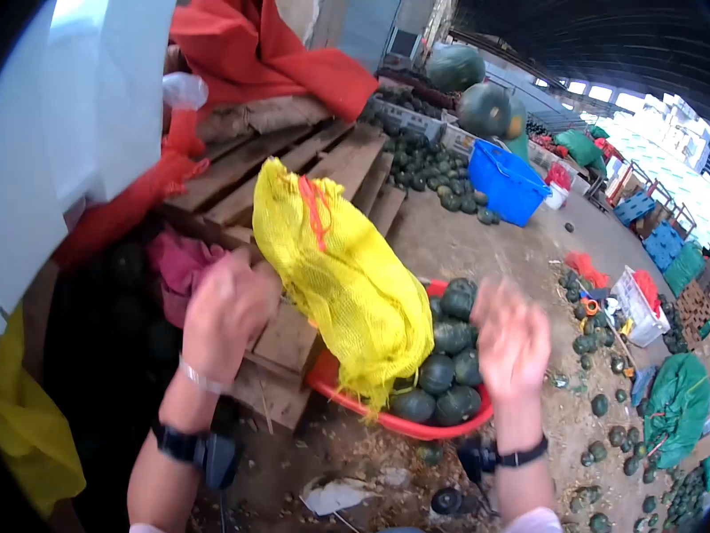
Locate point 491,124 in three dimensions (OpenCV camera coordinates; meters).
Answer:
(0.242, -0.256, 0.398)

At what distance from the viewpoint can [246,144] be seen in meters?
0.734

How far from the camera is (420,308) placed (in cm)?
47.6

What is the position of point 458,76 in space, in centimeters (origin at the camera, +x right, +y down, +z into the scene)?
(18.8, -35.8, 39.4)

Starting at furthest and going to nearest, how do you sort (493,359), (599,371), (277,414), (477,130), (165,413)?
(599,371)
(277,414)
(477,130)
(493,359)
(165,413)

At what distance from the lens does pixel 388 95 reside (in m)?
1.992

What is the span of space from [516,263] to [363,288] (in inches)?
44.63

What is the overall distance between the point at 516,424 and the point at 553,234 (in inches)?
76.60

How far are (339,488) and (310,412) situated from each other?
20.8 centimetres

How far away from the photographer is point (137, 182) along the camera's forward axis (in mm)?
473

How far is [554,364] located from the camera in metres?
0.856

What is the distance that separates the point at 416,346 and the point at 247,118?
0.752m

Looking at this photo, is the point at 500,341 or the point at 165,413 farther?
the point at 500,341

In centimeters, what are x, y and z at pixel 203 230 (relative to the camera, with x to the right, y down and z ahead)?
(-31.4, -7.2, 49.7)

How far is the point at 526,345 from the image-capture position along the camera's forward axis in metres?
0.243

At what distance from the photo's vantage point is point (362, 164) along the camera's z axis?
0.810 metres

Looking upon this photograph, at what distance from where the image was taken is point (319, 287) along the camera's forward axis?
19.52 inches

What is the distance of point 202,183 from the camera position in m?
0.555

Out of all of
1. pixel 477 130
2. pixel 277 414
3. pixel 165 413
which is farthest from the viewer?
pixel 277 414

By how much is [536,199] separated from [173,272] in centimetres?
188.4

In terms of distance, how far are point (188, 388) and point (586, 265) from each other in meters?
1.933

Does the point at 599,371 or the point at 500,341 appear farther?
the point at 599,371

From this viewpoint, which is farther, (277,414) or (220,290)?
(277,414)
